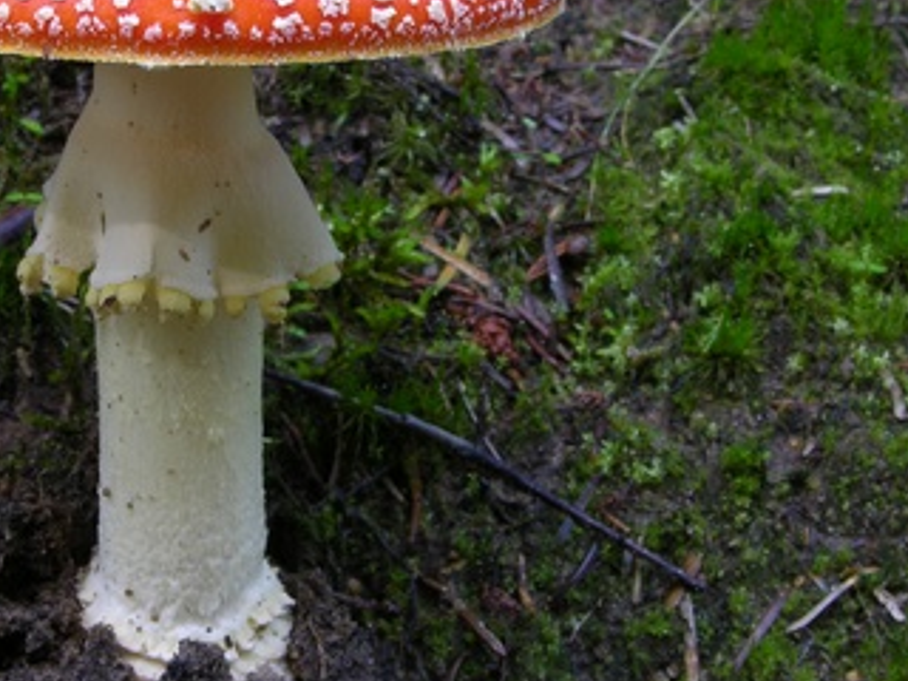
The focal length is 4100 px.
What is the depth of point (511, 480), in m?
0.77
